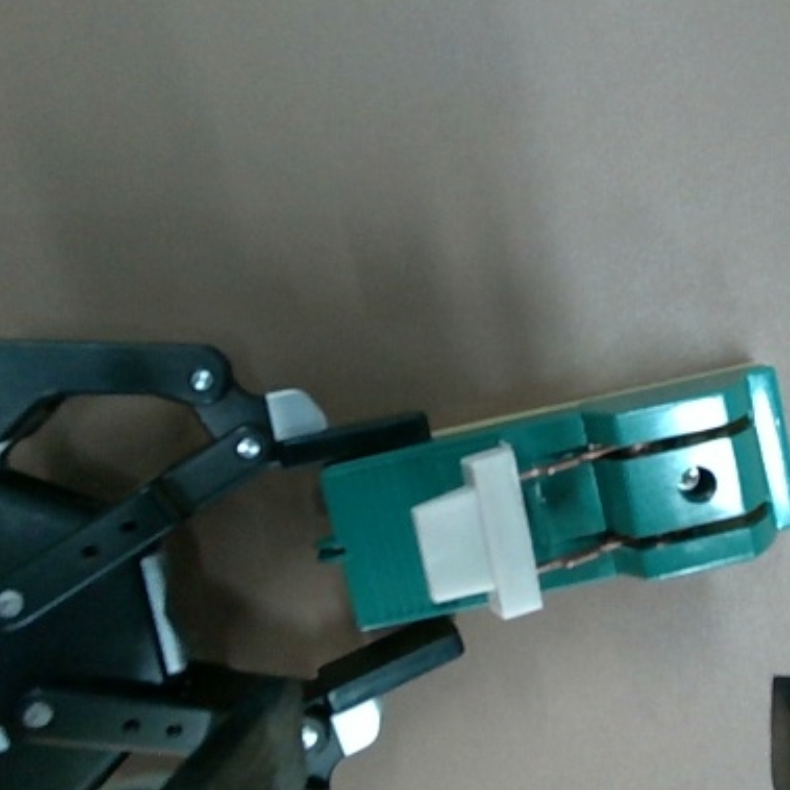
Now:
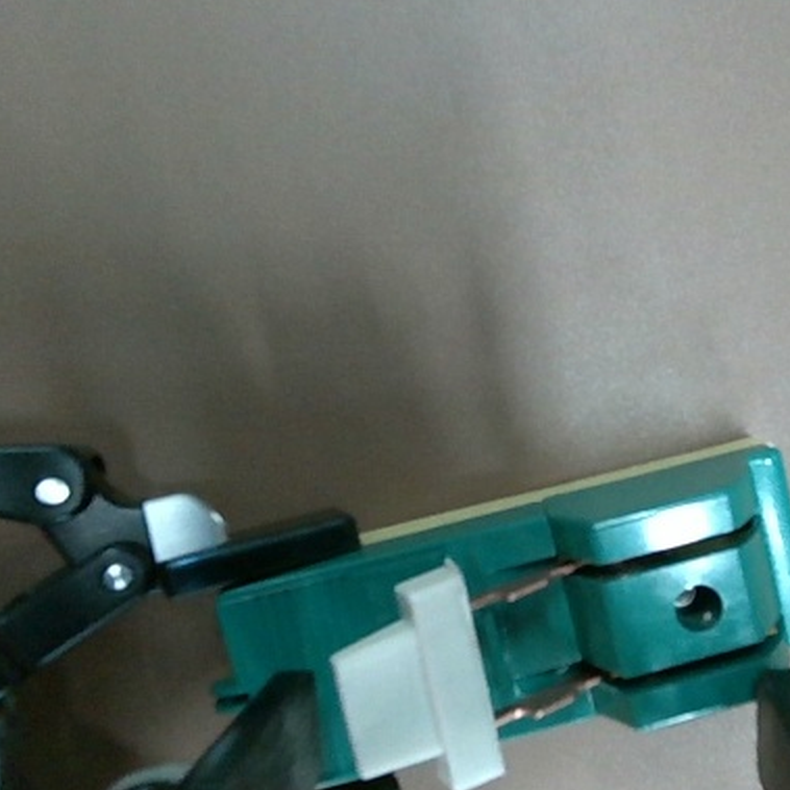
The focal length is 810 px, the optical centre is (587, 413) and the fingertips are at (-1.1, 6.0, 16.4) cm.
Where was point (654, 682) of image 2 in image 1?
[662, 542]
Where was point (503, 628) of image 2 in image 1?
[543, 498]
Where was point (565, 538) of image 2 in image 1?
[595, 430]
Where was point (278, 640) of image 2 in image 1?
[367, 506]
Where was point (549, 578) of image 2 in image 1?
[580, 459]
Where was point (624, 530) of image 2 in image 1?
[640, 420]
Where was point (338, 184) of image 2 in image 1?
[415, 143]
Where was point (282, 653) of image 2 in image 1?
[370, 515]
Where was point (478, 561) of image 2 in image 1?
[525, 448]
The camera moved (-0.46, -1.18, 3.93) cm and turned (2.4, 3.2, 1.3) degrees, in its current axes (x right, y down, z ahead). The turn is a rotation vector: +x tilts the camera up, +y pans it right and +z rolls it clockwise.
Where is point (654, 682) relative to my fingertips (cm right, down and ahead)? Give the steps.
Match in image 1: (662, 542)
Lens distortion: small
Without the rotation = (662, 542) rotated by (-2.4, -3.2, -1.3) degrees = (620, 575)
Shift in y = 575 - 682 = -107 px
Pixels from centre = 575 - 413 = 162 px
Depth = (focal length × move down - pixels from centre × move ahead) / shift = (810 × (-1.18) - 162 × 3.93) / (-107) = (-955.8 - 636.66) / (-107) = -1592.46 / (-107) = 14.9 cm
Right of the camera = (x - centre x) × depth / focal length = (654 - 587) × 14.9 / 810 = 1.2 cm
Down from the camera = (y - centre y) × depth / focal length = (682 - 413) × 14.9 / 810 = 4.9 cm
From the fingertips = (right, down, depth) - fingertips = (1.2, 4.9, 14.9) - (-1.1, 6.0, 16.4) = (2.3, -1.1, -1.5) cm
Between the fingers? maybe
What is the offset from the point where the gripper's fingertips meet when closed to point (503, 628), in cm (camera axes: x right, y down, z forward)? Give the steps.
Match in image 1: (543, 498)
Lens distortion: small
Without the rotation = (543, 498) rotated by (-2.4, -3.2, -1.3) degrees = (499, 534)
Shift in y = 534 - 628 = -94 px
Pixels from centre = 534 - 413 = 121 px
Depth = (focal length × move down - pixels from centre × move ahead) / shift = (810 × (-1.18) - 121 × 3.93) / (-94) = (-955.8 - 475.53) / (-94) = -1431.33 / (-94) = 15.2 cm
Right of the camera = (x - centre x) × depth / focal length = (503 - 587) × 15.2 / 810 = -1.6 cm
Down from the camera = (y - centre y) × depth / focal length = (628 - 413) × 15.2 / 810 = 4.0 cm
From the fingertips = (right, down, depth) - fingertips = (-1.6, 4.0, 15.2) - (-1.1, 6.0, 16.4) = (-0.5, -2.0, -1.2) cm
Between the fingers? no
